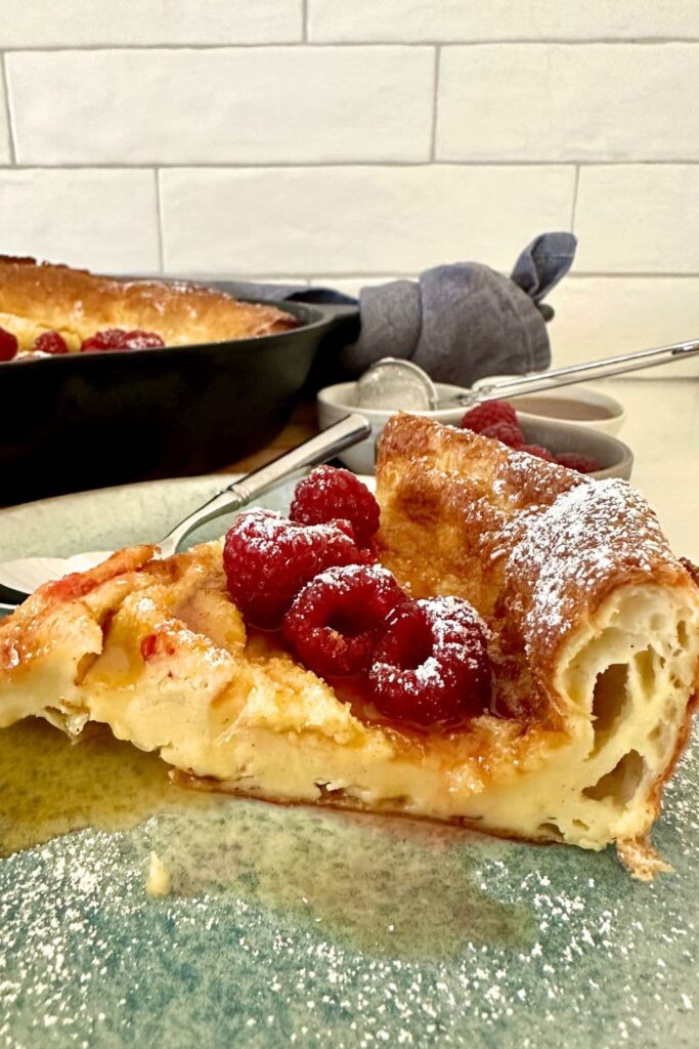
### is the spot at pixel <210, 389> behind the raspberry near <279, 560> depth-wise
Yep

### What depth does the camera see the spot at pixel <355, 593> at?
8.0 inches

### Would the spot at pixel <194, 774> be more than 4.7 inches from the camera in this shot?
Yep

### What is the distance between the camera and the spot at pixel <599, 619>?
7.5 inches

